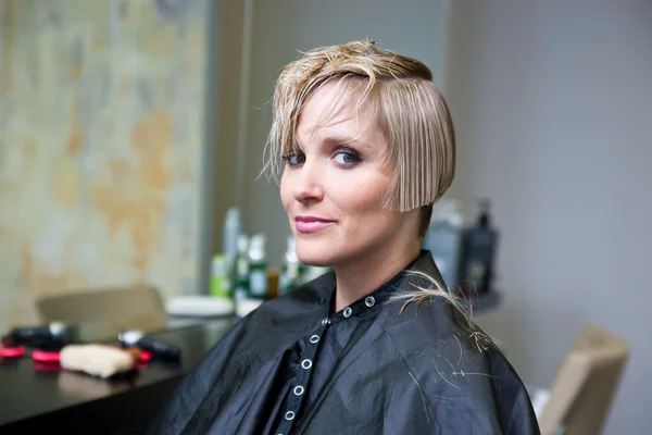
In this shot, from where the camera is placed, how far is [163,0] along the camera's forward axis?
348cm

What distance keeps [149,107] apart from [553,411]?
2314 mm

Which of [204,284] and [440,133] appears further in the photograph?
[204,284]

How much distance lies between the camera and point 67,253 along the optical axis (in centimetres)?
352

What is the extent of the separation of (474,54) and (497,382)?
4160mm

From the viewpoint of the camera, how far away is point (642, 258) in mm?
4543

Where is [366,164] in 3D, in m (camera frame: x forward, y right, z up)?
(1.22, 0.07, 0.09)

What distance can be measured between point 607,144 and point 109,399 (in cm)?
382

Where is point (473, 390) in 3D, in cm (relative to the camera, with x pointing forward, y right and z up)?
(107, 21, -25)

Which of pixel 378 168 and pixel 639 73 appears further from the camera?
pixel 639 73

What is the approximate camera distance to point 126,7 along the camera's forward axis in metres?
3.46

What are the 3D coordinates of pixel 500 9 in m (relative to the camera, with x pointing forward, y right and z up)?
(4.95, 1.15, 1.38)

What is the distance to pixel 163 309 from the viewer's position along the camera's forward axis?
9.98 ft

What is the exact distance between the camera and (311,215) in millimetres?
1241

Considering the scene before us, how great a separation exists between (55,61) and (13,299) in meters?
1.09

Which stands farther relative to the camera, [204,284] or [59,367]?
[204,284]

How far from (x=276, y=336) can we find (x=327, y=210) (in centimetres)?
35

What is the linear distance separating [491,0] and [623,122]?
3.89 ft

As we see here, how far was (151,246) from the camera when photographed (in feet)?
11.7

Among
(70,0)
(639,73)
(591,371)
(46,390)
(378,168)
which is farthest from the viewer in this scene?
(639,73)

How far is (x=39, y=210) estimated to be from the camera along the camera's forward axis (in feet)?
11.3

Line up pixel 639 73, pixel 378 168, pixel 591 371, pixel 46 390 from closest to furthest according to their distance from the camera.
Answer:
pixel 378 168, pixel 46 390, pixel 591 371, pixel 639 73

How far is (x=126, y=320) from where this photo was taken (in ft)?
8.74
